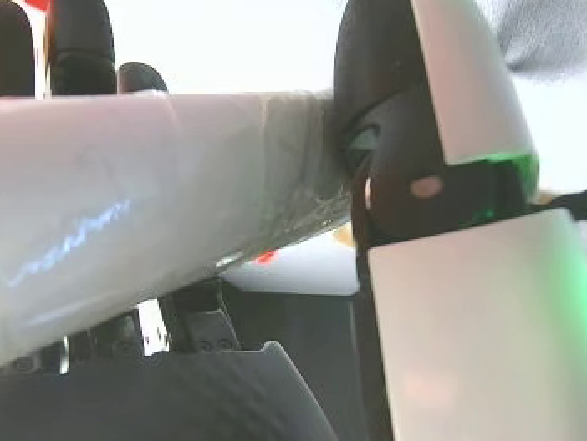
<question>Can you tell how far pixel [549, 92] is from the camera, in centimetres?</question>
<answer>Depth: 23.5 centimetres.</answer>
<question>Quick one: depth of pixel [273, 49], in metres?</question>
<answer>0.212 metres from the camera.</answer>
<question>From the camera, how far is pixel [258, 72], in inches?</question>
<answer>Estimated at 9.0 inches.</answer>
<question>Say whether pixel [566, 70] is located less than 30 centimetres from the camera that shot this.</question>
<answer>Yes.</answer>
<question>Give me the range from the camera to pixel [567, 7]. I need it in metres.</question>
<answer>It's about 0.186 metres away.</answer>
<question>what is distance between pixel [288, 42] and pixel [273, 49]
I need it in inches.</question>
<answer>Straight line: 0.3 inches.</answer>
